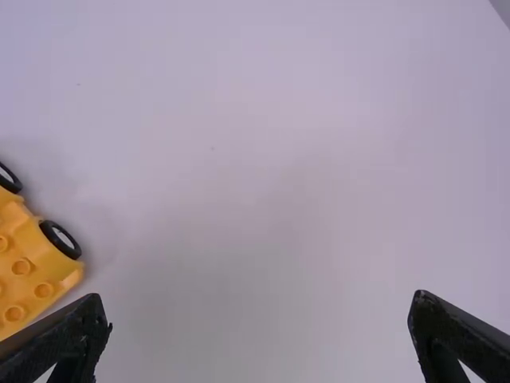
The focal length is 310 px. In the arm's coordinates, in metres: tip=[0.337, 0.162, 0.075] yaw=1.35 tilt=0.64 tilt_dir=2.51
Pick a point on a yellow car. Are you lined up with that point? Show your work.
Yellow car: at (40, 266)
Where the gripper would land if lowered vertically: (210, 270)
Gap right in the picture ≈ -0.089 m
Gap up in the picture ≈ 0.008 m
Picture right, in the arm's axes = (cos(yaw), sin(yaw)) = (cos(1.35), sin(1.35)) = (0.219, 0.976)
Picture up, in the arm's axes = (-sin(yaw), cos(yaw)) = (-0.976, 0.219)
Move = gap right * picture right + gap up * picture up = -0.089 * (0.219, 0.976) + 0.008 * (-0.976, 0.219) = (-0.027, -0.085) m
Goal = tip + move = (0.337, 0.162) + (-0.027, -0.085) = (0.310, 0.077) m
Distance to move = sqrt((-0.027)^2 + (-0.085)^2) = 0.089 m
Lined up (within 0.02 m)? 0.089 >= 0.02, so no
